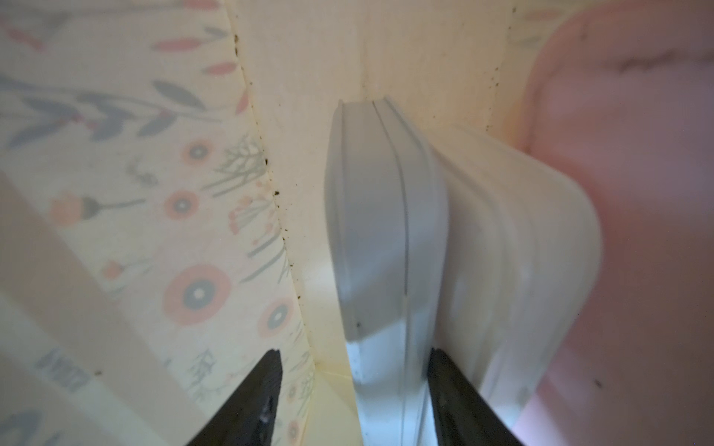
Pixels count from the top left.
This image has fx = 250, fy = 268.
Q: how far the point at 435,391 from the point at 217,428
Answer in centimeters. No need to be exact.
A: 7 centimeters
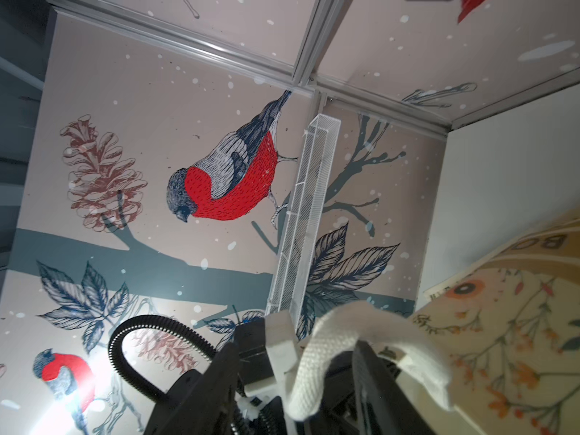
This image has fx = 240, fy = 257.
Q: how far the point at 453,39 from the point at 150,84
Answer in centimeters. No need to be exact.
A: 62 centimeters
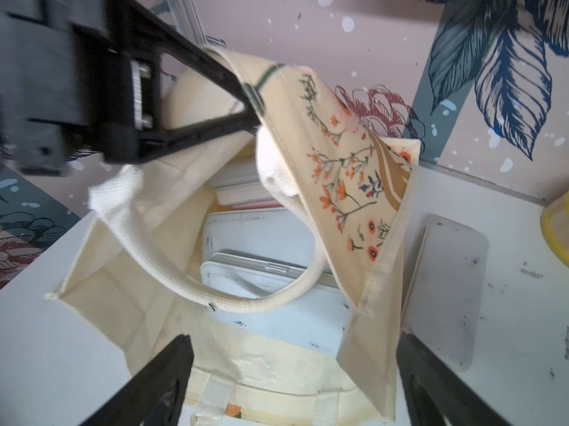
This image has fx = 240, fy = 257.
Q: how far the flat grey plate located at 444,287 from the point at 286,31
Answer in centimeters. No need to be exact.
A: 54 centimeters
